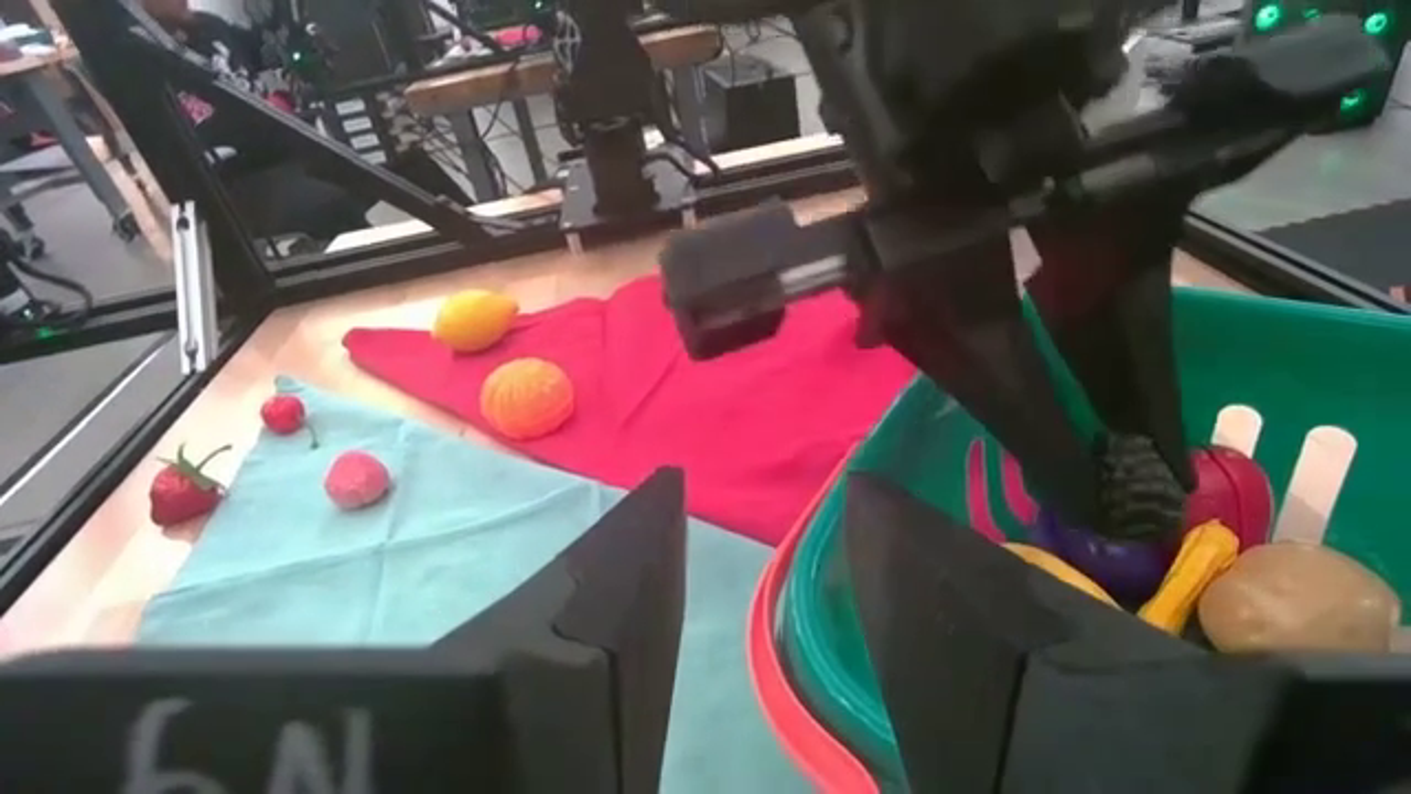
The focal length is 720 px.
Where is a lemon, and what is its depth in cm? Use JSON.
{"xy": [477, 312], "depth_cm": 50.1}
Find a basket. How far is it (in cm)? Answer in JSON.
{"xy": [1301, 365], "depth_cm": 25.0}
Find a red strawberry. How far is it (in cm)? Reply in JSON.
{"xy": [184, 495], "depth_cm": 39.9}
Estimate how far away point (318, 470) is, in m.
0.424
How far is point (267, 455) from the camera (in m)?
0.446
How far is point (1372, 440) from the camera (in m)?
0.241
